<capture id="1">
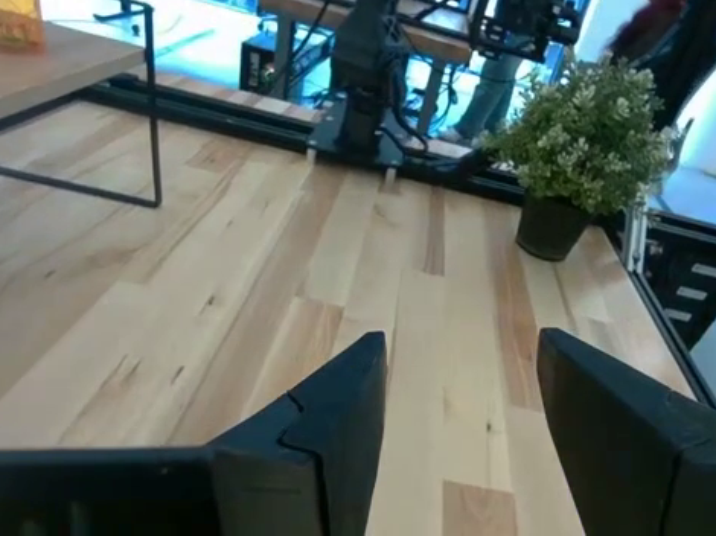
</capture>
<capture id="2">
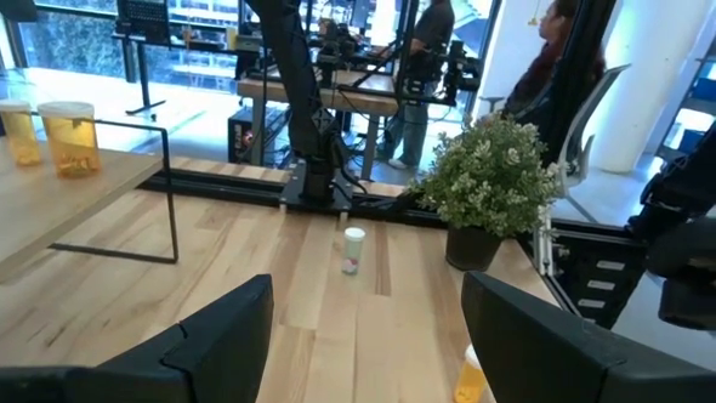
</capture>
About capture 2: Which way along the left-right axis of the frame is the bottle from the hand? left
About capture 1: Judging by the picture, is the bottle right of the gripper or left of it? left
